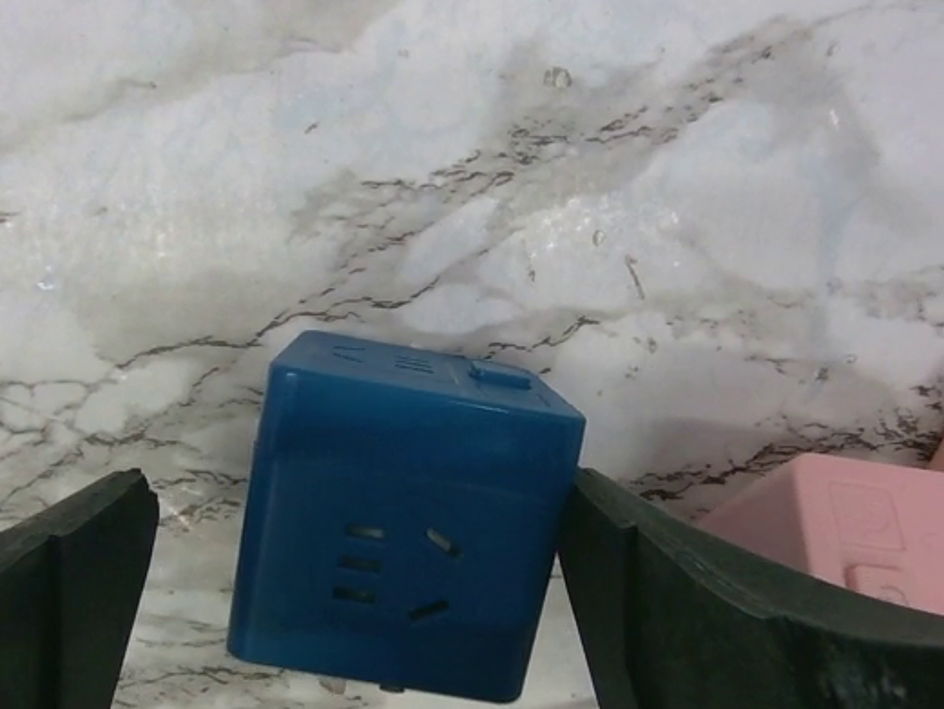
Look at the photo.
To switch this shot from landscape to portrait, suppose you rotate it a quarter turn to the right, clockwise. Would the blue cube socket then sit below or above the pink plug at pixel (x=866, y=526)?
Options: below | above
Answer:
above
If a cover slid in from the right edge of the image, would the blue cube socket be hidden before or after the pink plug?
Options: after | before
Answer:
after
